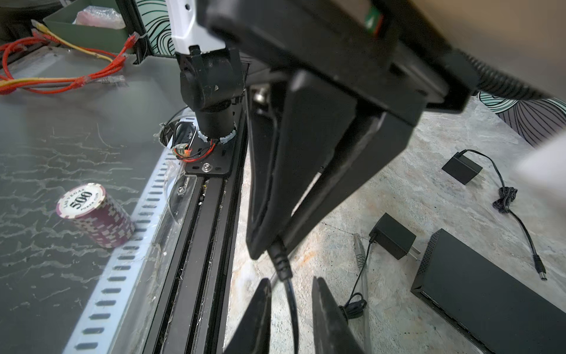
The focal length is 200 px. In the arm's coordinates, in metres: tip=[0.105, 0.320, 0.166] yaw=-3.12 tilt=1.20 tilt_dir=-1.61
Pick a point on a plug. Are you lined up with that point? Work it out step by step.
Plug: pixel (279, 254)
Going straight down, the gripper lands at: (288, 287)
Offset right in the image: about -0.007 m
Offset up in the image: about 0.008 m
Image right, in the arm's axes = (cos(yaw), sin(yaw)) = (cos(-3.12), sin(-3.12)) = (-1.000, -0.022)
Image up, in the arm's axes = (-sin(yaw), cos(yaw)) = (0.022, -1.000)
Move = offset right * image right + offset up * image up = -0.007 * (-1.000, -0.022) + 0.008 * (0.022, -1.000) = (0.007, -0.008) m
Target = tip + move = (0.105, 0.320) + (0.007, -0.008) = (0.112, 0.312) m
Distance to move = sqrt(0.007^2 + (-0.008)^2) = 0.011 m
Lined up (within 0.02 m)? 0.011 < 0.02, so yes
